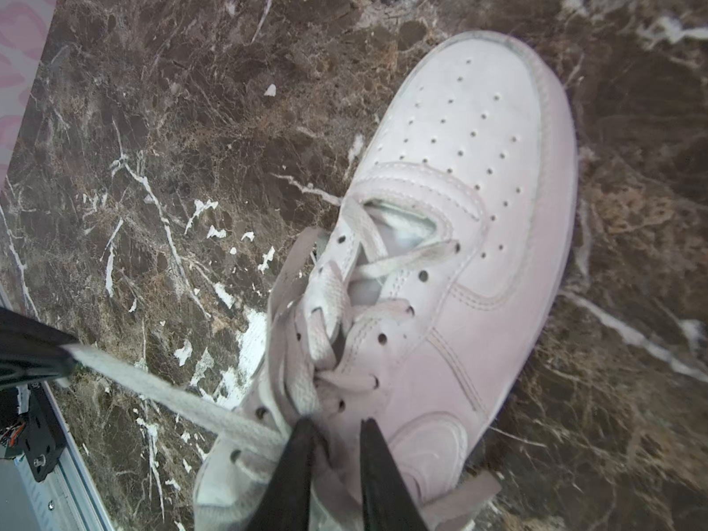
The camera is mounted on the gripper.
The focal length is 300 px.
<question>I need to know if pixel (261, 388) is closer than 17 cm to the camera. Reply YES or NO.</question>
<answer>YES</answer>
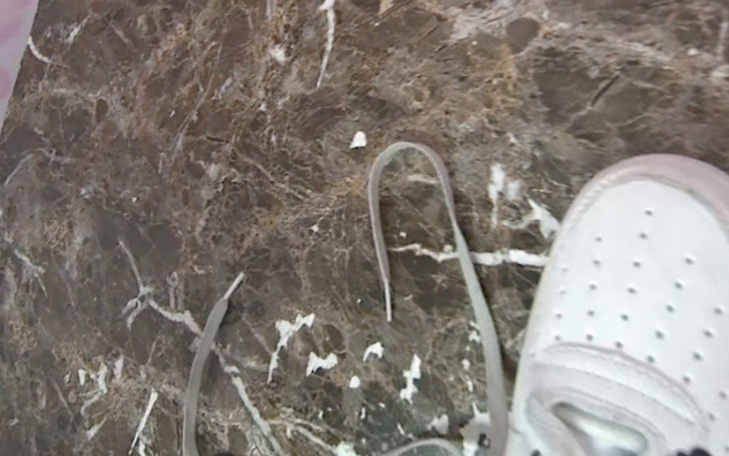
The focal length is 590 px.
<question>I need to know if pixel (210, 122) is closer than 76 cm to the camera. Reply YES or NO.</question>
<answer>YES</answer>
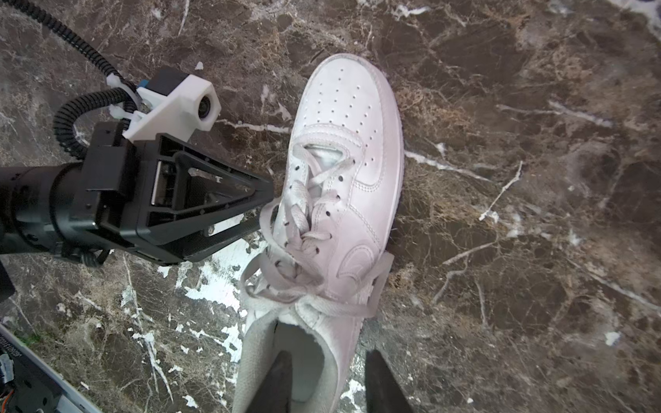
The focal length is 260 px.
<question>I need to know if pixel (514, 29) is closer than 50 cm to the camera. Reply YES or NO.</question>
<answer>YES</answer>
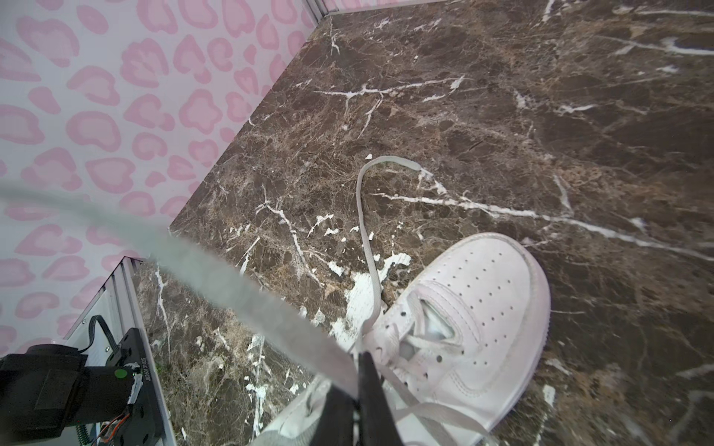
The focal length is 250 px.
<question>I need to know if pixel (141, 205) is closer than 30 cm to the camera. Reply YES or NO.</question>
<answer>NO</answer>
